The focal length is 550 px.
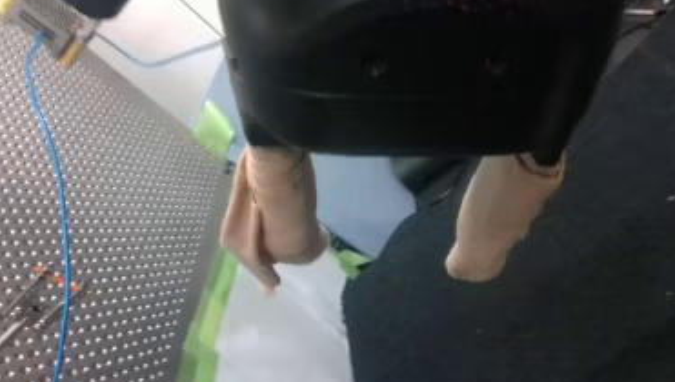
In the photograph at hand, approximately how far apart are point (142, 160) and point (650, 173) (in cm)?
76.8

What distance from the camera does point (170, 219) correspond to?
0.825 meters

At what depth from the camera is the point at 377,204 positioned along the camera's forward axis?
138.7 centimetres

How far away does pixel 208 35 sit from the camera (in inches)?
56.03

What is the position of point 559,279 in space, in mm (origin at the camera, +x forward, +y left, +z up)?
(829, -338, -135)

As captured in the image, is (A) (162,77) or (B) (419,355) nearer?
(B) (419,355)

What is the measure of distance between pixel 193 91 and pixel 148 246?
64.3 cm

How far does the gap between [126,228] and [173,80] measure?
624 mm

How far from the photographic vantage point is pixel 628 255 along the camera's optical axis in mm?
778

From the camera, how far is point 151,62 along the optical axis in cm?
134.1

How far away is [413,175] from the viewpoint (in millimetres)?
1571

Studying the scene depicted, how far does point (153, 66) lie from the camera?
1308mm

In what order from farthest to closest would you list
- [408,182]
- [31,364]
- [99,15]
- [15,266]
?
[408,182]
[15,266]
[31,364]
[99,15]

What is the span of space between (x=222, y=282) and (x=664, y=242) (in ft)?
2.071

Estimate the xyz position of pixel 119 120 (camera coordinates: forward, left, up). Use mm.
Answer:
(894, 344, 110)

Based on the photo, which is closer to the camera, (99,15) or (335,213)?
(99,15)

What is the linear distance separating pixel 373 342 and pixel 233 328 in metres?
0.322

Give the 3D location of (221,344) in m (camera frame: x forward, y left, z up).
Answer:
(0.739, 0.155, -0.205)

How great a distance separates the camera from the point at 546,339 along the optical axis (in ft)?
2.640

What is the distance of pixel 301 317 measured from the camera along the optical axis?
3.081 feet

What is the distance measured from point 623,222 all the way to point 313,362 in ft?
1.701

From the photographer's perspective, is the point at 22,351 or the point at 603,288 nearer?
the point at 22,351

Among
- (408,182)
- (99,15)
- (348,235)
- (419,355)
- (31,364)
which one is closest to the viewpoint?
(99,15)
